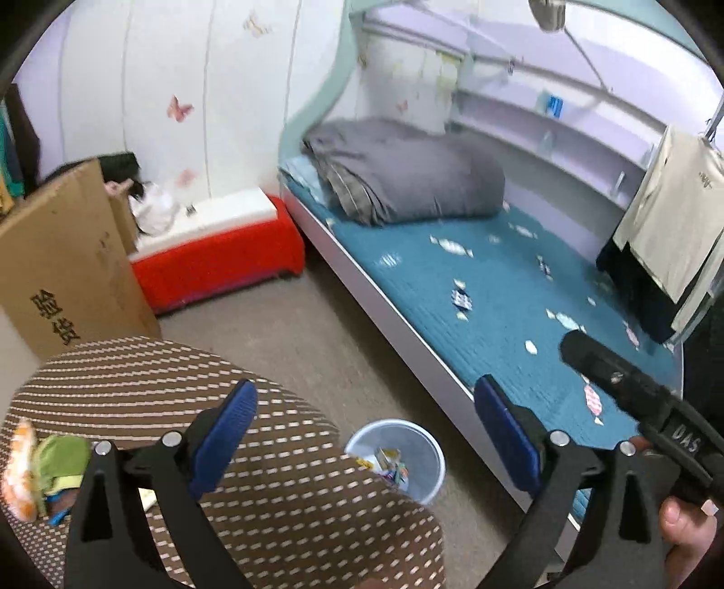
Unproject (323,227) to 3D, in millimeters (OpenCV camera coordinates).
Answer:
(-155, -285, 1027)

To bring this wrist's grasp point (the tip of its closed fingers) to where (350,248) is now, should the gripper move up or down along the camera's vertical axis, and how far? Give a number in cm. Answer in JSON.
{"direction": "up", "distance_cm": 21.4}

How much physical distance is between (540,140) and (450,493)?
1.70 m

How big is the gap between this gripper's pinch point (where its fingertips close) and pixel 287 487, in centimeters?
12.3

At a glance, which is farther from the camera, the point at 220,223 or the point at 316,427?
the point at 220,223

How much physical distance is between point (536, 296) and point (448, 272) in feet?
1.12

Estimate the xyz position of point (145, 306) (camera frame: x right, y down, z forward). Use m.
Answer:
(-0.902, 0.014, 0.891)

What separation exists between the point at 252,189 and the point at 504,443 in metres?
1.47

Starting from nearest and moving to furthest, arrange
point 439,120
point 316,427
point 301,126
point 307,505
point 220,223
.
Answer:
point 307,505 → point 316,427 → point 220,223 → point 301,126 → point 439,120

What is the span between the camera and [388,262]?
2.816ft

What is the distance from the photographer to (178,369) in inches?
8.75

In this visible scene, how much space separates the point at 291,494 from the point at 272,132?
142.4cm

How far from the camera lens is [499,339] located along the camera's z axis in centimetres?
67.3

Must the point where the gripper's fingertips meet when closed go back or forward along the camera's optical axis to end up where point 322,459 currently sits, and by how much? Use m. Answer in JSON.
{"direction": "forward", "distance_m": 0.058}

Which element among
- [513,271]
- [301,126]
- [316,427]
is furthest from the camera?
[301,126]

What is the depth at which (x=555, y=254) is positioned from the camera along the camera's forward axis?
1.10 meters

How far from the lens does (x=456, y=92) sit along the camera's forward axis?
4.567ft

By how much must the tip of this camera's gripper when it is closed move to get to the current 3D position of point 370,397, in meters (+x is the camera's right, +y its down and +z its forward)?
(0.024, 0.311, 0.848)

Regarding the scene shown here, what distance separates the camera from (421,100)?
136.3 centimetres

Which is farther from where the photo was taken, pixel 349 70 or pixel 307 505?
pixel 349 70

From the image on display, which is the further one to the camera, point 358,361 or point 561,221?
point 561,221

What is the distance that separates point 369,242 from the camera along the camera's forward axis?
0.93 metres

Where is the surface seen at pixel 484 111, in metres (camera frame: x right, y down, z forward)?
(0.747, -1.183, 1.308)

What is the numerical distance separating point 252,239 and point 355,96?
3.075 feet

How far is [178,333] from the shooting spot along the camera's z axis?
3.418 ft

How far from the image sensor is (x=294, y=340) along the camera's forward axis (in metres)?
1.12

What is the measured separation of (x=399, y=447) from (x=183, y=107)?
1.56 m
